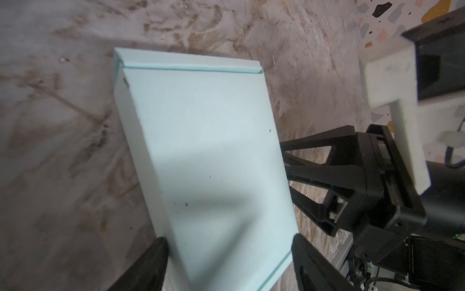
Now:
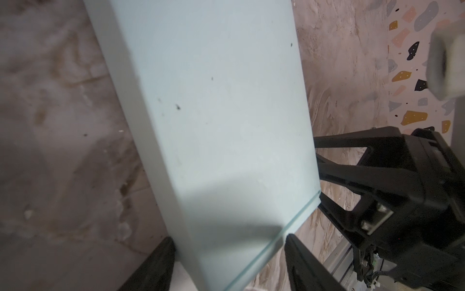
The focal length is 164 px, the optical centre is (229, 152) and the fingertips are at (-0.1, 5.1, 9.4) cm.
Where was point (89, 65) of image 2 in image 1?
[131, 177]
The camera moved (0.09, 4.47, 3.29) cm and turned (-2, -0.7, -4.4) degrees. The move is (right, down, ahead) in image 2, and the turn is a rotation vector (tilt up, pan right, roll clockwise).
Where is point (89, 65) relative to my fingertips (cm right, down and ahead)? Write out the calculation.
Same point in image 1: (131, 177)
Lens distortion: small, but non-square pixels can throw off triangulation
Depth by eye ≈ 7.7 cm
Right of the camera ≈ -6.6 cm
Down from the camera ≈ -3.8 cm
Offset = (right, down, depth) - fingertips = (-6.6, -3.8, 7.7) - (-0.1, 5.1, 9.4) = (-6.5, -8.9, -1.7) cm
Would closing now pinch that exact spot? no
